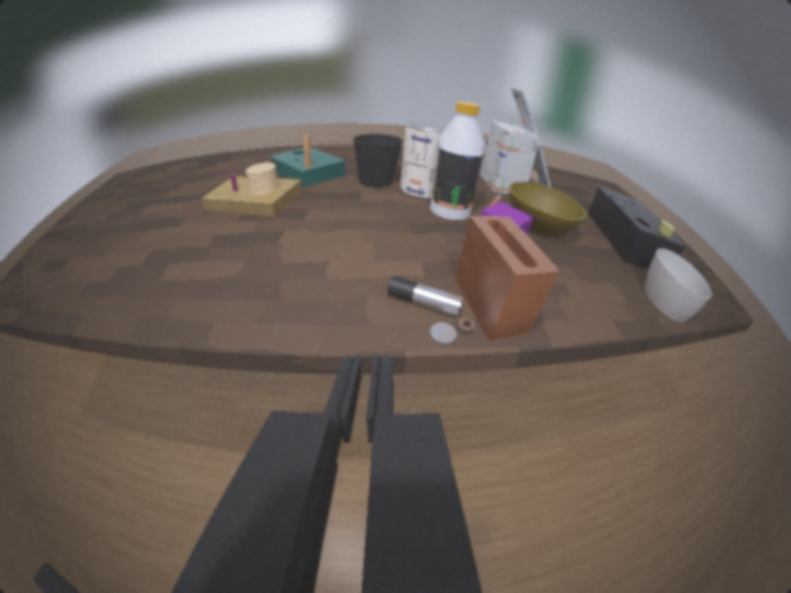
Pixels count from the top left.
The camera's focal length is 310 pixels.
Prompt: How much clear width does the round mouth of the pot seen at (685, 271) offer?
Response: 4.0 in

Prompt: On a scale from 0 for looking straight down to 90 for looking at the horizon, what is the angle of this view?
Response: 47 deg

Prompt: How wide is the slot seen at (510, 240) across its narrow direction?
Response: 0.6 in

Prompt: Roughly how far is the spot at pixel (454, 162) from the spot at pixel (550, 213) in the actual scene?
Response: 5.4 in

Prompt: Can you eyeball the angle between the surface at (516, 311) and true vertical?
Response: 0 deg

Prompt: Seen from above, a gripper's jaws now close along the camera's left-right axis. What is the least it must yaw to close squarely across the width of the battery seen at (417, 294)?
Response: 72 deg

